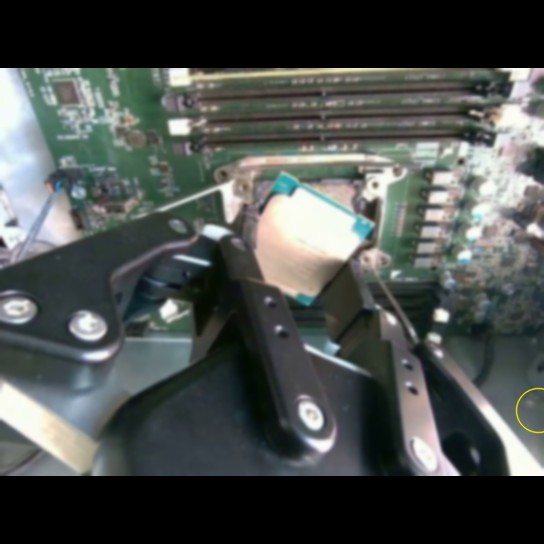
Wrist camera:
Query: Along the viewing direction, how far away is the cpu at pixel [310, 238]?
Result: It's 143 millimeters away.
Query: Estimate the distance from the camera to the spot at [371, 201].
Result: Around 186 millimeters.
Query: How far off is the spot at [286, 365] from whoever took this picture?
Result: The spot at [286, 365] sits about 70 millimeters away.
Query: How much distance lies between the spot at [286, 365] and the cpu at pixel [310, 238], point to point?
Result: Approximately 82 millimeters.
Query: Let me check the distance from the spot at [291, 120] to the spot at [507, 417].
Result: Close to 201 millimeters.
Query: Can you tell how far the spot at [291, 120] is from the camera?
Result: 164 millimeters.
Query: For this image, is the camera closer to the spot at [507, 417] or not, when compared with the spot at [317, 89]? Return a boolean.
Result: false
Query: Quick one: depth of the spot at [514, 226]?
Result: Maybe 191 millimeters.
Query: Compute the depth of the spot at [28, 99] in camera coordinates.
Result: The depth is 185 millimeters.
